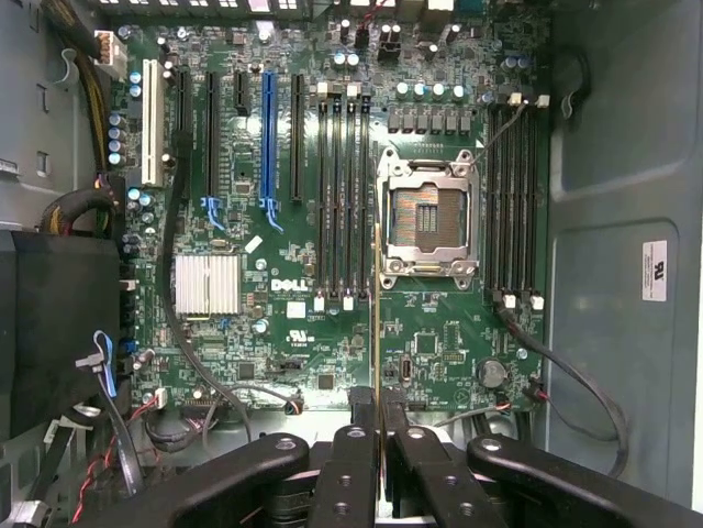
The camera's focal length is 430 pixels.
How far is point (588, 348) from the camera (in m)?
0.275
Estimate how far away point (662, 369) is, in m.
0.211
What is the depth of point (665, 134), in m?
0.214
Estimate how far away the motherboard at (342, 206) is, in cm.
31.4
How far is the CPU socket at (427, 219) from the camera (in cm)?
31.5
